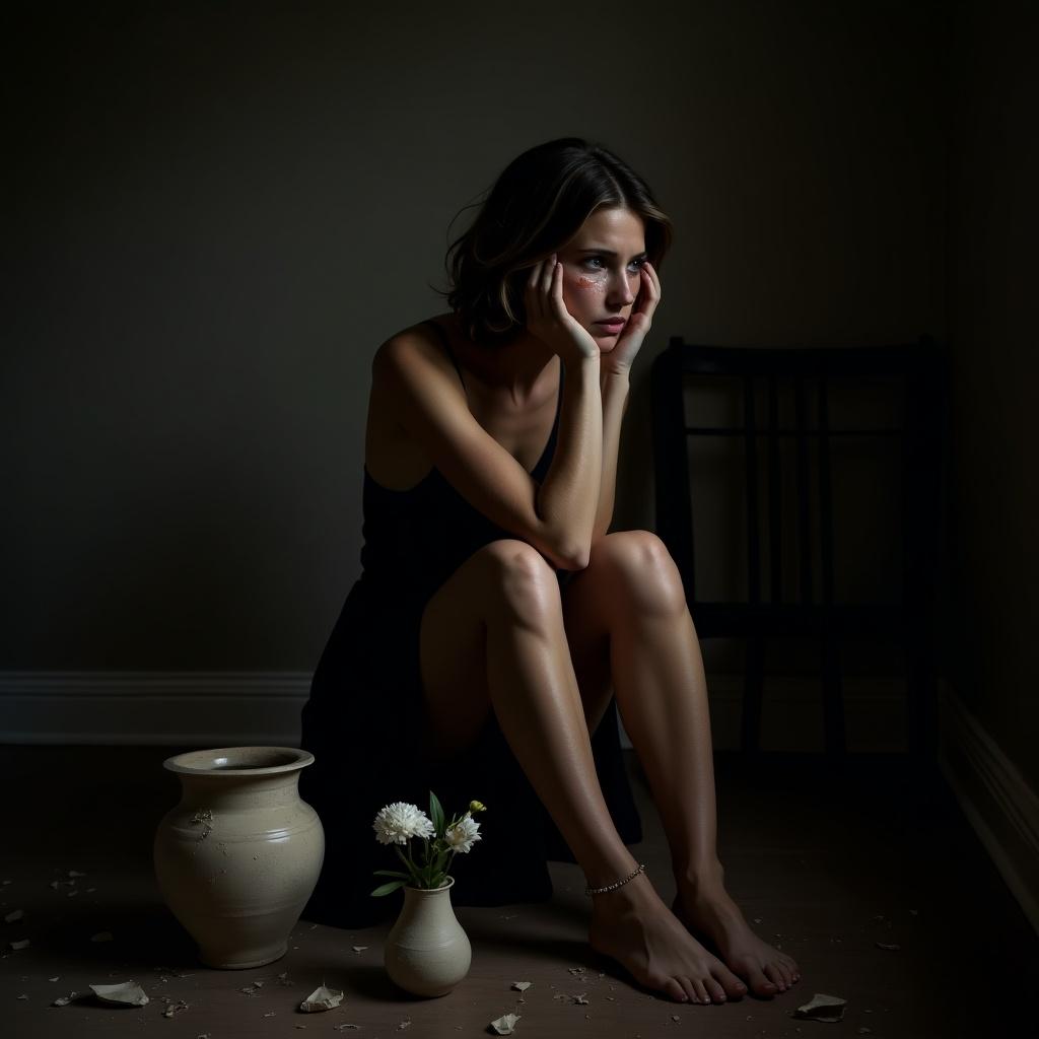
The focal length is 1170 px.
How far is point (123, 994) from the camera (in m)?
1.389
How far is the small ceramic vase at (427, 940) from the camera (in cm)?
140.7
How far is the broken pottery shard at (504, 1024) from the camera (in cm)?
131.9
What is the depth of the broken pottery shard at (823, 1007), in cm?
135.8
